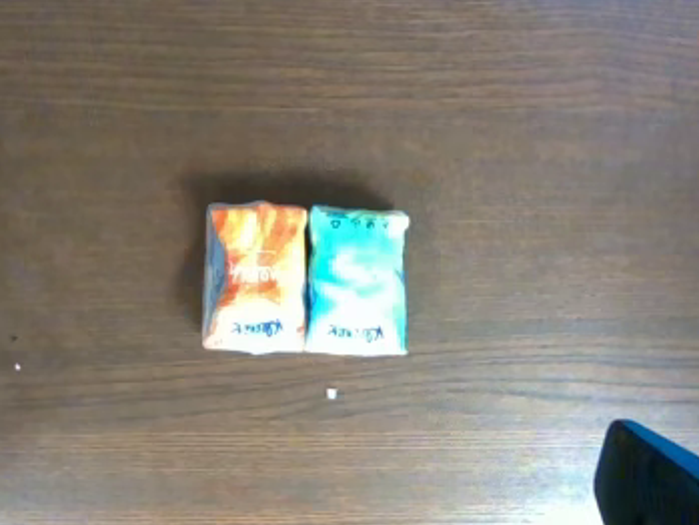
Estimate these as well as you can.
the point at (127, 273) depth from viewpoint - 34.4 centimeters
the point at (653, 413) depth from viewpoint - 39.5 centimeters
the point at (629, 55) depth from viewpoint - 37.2 centimeters
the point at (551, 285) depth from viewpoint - 37.9 centimeters
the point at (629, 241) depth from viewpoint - 38.3 centimeters
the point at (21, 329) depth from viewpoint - 33.9 centimeters
